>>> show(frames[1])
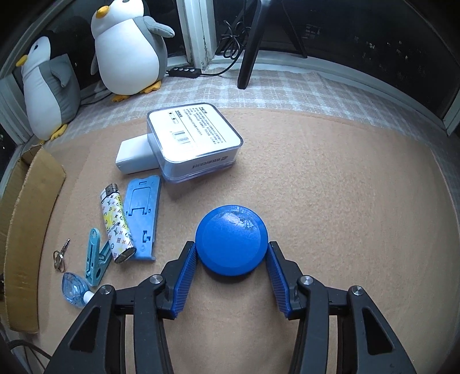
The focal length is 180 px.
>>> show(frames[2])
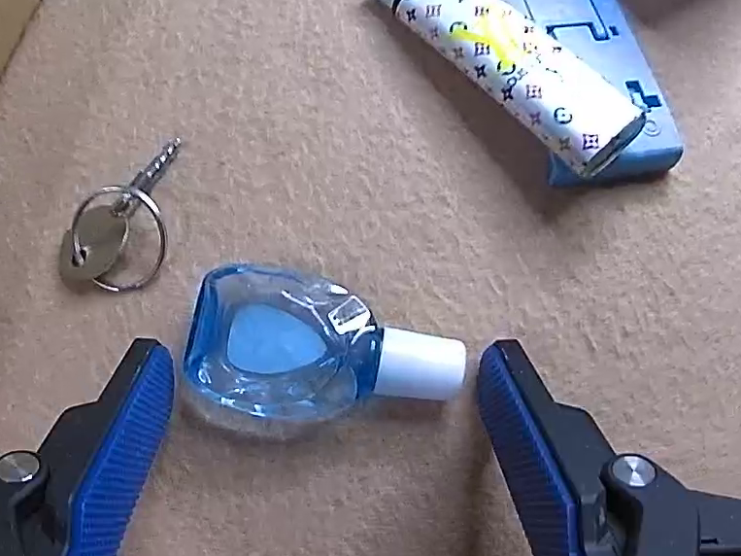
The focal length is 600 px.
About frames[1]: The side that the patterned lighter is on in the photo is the left.
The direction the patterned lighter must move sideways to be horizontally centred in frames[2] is left.
